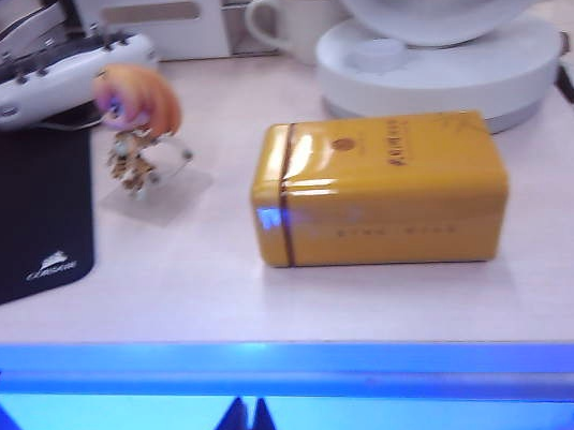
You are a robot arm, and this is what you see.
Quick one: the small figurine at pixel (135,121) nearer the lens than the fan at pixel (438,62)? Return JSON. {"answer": true}
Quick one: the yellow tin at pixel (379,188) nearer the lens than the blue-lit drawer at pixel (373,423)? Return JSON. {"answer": true}
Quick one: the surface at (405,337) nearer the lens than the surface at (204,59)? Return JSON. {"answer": true}
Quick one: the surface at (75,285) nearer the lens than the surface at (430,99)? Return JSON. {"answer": true}
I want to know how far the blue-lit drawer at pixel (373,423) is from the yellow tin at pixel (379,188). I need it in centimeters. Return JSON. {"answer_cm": 15.3}
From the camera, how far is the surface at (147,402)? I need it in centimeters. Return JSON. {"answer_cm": 31.3}
